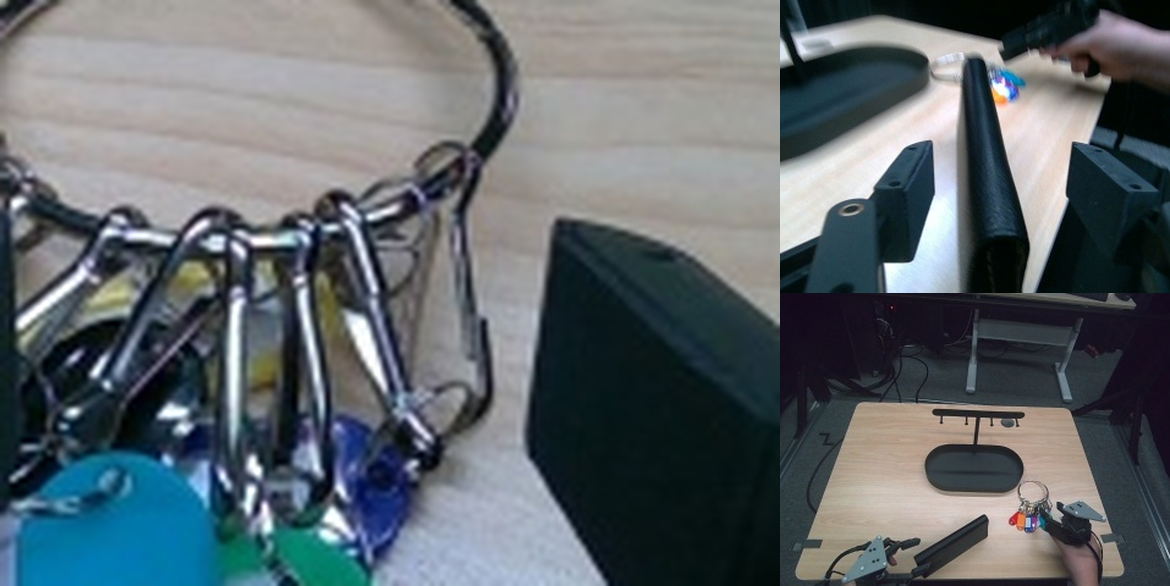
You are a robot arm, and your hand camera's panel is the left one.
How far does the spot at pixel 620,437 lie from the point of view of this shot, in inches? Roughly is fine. 4
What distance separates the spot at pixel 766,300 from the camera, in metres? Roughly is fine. 0.18
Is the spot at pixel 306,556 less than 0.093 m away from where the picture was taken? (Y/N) N.
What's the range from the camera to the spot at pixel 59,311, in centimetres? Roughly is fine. 14
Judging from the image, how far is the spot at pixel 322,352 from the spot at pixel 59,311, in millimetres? 33
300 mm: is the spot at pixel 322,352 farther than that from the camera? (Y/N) N.
